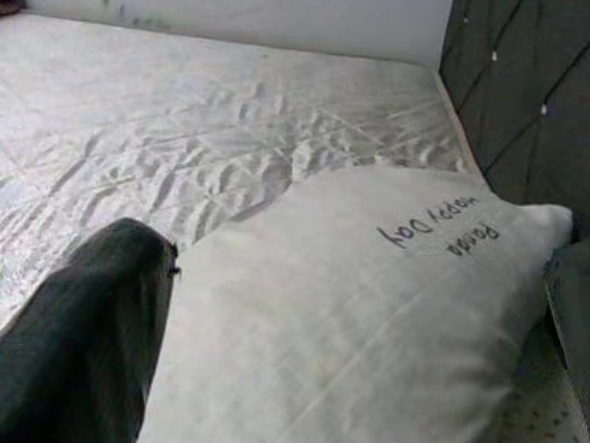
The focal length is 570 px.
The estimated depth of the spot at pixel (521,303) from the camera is 50.9 cm.
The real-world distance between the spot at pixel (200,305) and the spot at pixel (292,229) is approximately 11.9 cm.
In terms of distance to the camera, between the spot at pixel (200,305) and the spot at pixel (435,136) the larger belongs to the spot at pixel (435,136).
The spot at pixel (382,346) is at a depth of 40.4 cm.
